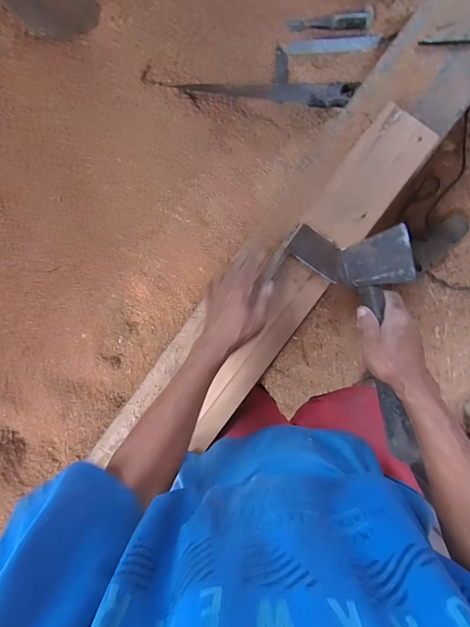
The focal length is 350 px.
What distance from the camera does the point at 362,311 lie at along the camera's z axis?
51.1cm

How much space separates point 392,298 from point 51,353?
85.3cm

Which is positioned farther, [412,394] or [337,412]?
[337,412]

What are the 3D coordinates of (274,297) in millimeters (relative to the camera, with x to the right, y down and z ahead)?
(66, -28, 591)

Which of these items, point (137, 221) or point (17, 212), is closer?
point (17, 212)

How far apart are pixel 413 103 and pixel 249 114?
381 mm

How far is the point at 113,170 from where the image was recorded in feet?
2.586

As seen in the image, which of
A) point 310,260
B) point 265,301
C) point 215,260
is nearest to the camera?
point 265,301

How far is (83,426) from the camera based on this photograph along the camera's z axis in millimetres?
947

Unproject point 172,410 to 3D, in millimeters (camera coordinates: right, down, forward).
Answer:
(-77, 120, 443)

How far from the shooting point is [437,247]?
3.931ft

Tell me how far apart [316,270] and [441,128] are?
0.349 meters

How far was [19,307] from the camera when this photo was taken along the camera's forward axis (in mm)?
846

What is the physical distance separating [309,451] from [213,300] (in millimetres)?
251

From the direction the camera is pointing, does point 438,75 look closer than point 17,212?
Yes

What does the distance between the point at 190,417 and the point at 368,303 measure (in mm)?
296

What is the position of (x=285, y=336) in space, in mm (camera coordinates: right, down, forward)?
(84, 38, 595)

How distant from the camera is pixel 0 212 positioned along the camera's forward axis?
731 mm

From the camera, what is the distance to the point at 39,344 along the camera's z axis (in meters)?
0.927

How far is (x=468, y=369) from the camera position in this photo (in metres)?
1.263

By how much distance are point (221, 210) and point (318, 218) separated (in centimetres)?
31.0

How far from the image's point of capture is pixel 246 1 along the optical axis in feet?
2.493

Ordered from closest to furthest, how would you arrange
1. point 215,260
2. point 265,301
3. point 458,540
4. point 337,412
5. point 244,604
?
point 244,604, point 458,540, point 265,301, point 337,412, point 215,260
